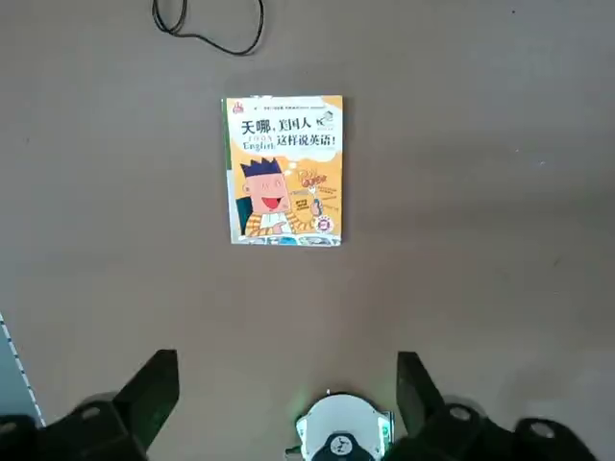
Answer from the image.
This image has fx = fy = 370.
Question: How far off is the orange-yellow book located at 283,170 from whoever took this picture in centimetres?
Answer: 58.8 centimeters

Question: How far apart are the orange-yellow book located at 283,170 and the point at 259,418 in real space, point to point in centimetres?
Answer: 53.2 centimeters

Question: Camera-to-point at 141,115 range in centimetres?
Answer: 60.5 centimeters

